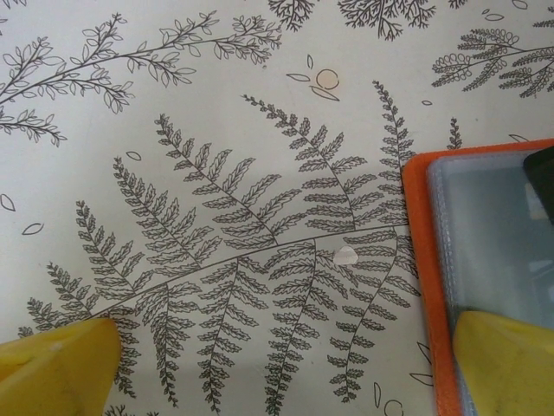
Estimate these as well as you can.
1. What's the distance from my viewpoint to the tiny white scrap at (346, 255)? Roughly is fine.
approx. 10 cm
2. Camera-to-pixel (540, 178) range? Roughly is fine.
approx. 10 cm
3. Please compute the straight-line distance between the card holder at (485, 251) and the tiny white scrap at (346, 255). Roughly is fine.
approx. 4 cm
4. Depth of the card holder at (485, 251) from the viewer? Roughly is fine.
approx. 10 cm
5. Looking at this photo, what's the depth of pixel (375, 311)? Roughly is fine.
approx. 10 cm
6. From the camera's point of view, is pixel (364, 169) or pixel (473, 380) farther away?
pixel (364, 169)
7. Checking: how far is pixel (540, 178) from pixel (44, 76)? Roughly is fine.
approx. 16 cm
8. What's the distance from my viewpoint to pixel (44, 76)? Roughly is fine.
approx. 11 cm
